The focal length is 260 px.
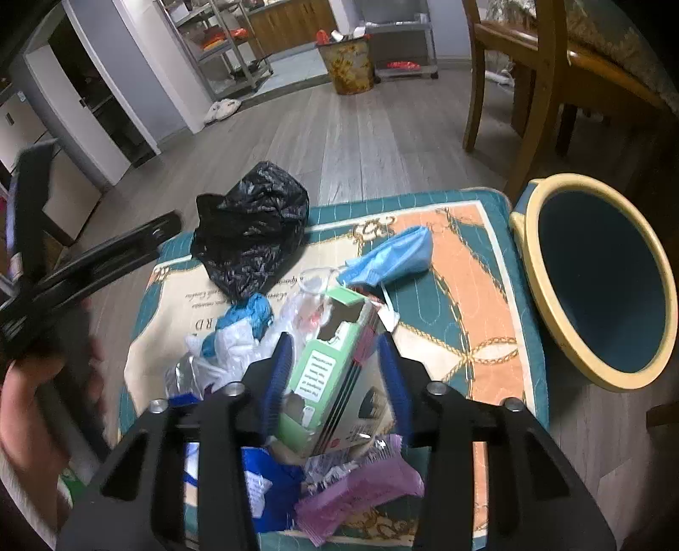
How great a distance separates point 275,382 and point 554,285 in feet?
0.794

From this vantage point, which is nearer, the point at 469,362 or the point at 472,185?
the point at 469,362

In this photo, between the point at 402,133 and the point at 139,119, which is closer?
the point at 402,133

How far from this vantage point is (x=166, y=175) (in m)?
1.180

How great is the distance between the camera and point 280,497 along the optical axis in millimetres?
141

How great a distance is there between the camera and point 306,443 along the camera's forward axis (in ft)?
0.282

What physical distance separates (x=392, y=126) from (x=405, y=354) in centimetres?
85.1

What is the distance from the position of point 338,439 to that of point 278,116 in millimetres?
1357

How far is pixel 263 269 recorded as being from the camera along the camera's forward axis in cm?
26.9

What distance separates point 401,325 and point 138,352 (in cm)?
35.3

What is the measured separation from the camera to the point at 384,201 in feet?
0.970

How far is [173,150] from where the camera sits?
140.3cm

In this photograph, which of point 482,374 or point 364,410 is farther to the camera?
point 482,374

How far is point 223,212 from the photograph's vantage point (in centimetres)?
23.7

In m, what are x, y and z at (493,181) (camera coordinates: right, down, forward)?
(0.416, -0.255, 0.567)

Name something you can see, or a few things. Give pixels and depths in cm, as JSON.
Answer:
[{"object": "purple wrapper", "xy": [361, 492], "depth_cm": 13.7}, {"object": "mat", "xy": [475, 271], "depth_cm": 22.4}, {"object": "bin", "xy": [548, 305], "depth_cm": 16.0}, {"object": "blue mask", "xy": [391, 259], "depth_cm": 21.0}, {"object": "carton", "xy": [335, 382], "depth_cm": 9.1}, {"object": "black bag", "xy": [255, 229], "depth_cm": 26.4}]

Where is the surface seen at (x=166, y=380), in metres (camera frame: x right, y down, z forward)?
(-0.202, 0.123, 0.245)

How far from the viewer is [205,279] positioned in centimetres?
31.6
